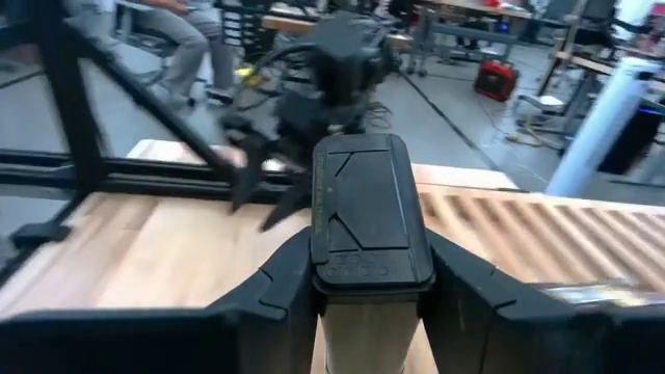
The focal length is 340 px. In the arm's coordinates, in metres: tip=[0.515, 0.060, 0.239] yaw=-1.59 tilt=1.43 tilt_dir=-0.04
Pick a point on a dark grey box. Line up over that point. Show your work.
Dark grey box: at (369, 218)
Spot straight below the gripper: (363, 242)
Offset right in the image: about -0.003 m
Offset up in the image: about -0.014 m, after correcting for the viewing angle (in raw pixels, the point is above the landing spot)
Image right, in the arm's axes = (cos(yaw), sin(yaw)) = (cos(-1.59), sin(-1.59)) = (-0.019, -1.000)
Image up, in the arm's axes = (-sin(yaw), cos(yaw)) = (1.000, -0.019)
Move = offset right * image right + offset up * image up = -0.003 * (-0.019, -1.000) + (-0.014) * (1.000, -0.019) = (-0.014, 0.003) m
Target = tip + move = (0.515, 0.060) + (-0.014, 0.003) = (0.501, 0.063) m
Distance to move = sqrt((-0.014)^2 + 0.003^2) = 0.014 m
Lined up to begin with (within 0.02 m)? 0.014 < 0.02, so yes
